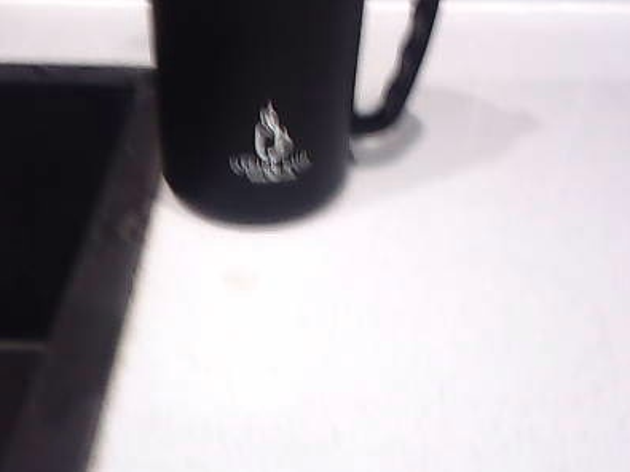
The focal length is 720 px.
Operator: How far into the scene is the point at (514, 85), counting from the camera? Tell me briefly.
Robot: The point at (514, 85) sits about 43.1cm away.
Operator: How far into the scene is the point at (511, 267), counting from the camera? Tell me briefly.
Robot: The point at (511, 267) sits about 29.5cm away.
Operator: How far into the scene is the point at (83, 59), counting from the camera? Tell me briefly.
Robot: The point at (83, 59) sits about 43.8cm away.
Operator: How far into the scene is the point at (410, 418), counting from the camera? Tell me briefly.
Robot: The point at (410, 418) sits about 23.0cm away.
